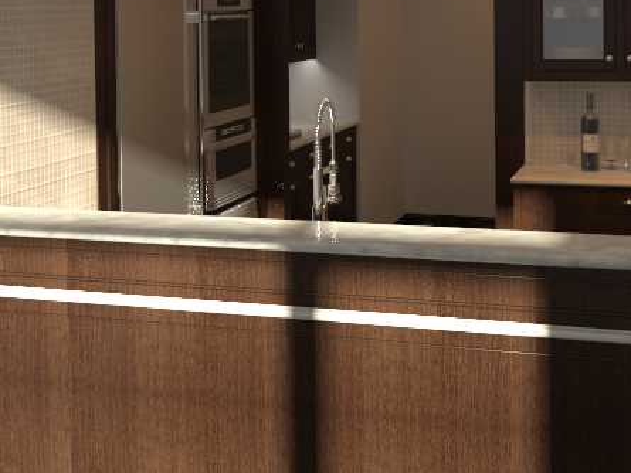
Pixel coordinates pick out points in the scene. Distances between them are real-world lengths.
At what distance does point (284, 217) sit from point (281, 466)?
3459 mm

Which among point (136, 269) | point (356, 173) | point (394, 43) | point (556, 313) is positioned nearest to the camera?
point (556, 313)

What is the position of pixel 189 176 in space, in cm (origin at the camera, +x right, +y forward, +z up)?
(-59, 583, 28)

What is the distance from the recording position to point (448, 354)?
11.2 ft

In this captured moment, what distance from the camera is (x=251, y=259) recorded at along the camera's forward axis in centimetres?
350

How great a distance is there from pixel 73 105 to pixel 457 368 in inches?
77.0

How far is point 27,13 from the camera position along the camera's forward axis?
4257 millimetres

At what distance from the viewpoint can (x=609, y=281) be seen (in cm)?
325

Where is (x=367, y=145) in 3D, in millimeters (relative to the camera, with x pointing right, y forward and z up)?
(377, 9062, 657)

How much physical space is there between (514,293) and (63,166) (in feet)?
6.42

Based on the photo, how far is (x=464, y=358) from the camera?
11.1ft

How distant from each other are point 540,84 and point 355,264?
3321mm

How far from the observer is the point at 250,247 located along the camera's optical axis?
3.48m

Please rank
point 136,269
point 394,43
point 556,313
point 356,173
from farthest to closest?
point 394,43 → point 356,173 → point 136,269 → point 556,313

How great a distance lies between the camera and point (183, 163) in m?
5.75

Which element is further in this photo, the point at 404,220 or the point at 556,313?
the point at 404,220

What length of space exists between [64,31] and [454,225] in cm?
572

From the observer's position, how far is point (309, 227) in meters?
3.64

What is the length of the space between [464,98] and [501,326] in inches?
274

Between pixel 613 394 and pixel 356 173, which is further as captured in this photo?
pixel 356 173

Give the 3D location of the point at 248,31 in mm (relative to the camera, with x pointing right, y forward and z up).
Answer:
(-347, 6532, 1074)

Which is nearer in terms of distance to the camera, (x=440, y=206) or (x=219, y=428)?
(x=219, y=428)

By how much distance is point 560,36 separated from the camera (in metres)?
6.10
